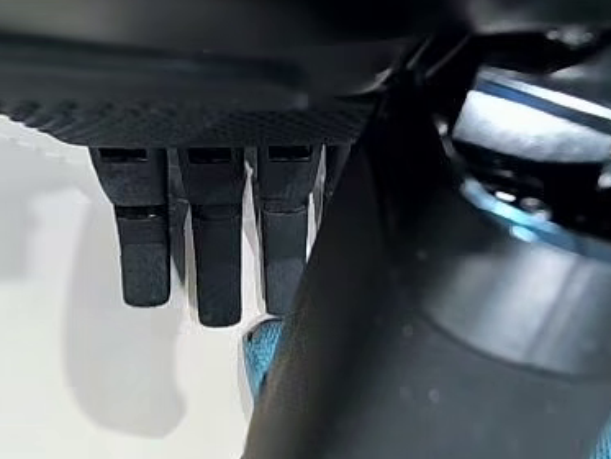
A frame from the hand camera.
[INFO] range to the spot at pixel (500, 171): 54 millimetres
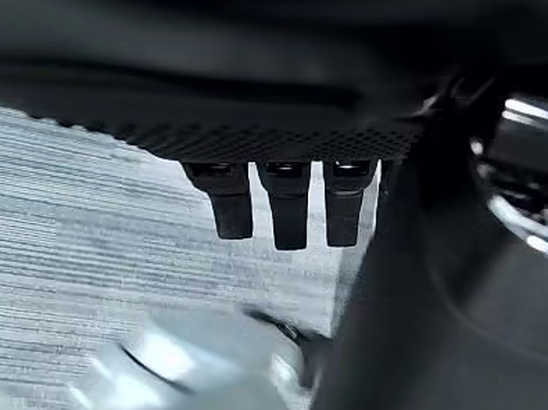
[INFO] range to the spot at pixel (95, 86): 62 millimetres
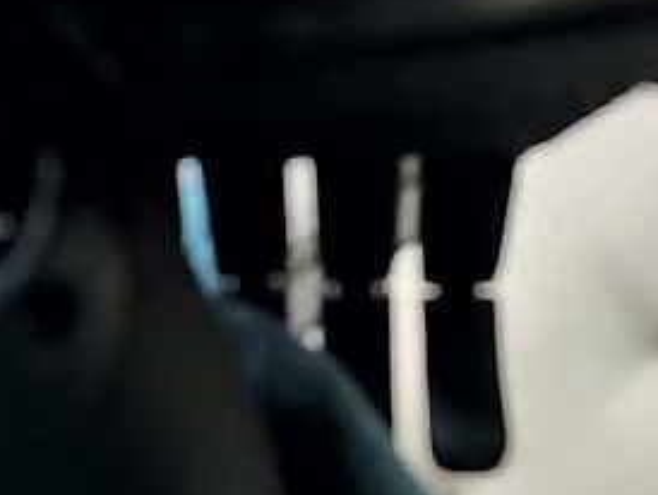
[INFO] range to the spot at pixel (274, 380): 85 millimetres
